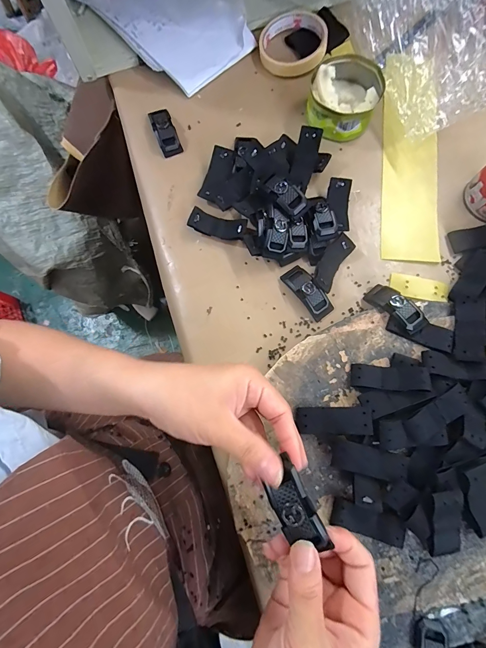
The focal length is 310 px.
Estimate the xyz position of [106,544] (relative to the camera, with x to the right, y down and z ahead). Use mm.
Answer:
(-87, 140, 200)

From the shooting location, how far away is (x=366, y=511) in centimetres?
27.7

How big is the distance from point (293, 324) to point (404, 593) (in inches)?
10.20

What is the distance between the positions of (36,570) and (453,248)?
457 millimetres

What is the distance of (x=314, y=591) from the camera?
0.625 ft

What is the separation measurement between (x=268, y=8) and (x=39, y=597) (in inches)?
26.23

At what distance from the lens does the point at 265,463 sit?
0.666 ft

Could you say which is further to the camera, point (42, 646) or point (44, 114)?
point (44, 114)

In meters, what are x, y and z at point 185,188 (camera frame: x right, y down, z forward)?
(-0.071, -0.165, 0.383)

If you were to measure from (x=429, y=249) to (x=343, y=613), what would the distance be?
0.349m

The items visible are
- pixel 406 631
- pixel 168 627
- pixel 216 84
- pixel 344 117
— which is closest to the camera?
pixel 168 627

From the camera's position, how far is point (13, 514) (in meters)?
0.169

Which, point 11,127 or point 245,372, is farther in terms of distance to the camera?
point 11,127

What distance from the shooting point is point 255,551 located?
28.3 cm

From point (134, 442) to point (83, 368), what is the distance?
0.145m

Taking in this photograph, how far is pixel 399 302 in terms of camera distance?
12.54 inches

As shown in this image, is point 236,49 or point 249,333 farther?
point 236,49

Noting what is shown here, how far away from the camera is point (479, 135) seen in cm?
39.1

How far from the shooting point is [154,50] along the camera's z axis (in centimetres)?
41.7

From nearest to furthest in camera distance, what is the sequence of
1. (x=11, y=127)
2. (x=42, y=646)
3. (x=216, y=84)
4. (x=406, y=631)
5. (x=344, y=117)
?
(x=42, y=646)
(x=406, y=631)
(x=344, y=117)
(x=216, y=84)
(x=11, y=127)

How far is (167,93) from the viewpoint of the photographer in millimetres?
417

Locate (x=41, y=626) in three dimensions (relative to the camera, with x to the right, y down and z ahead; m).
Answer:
(-0.102, 0.154, 0.159)

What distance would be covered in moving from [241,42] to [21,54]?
1.325m
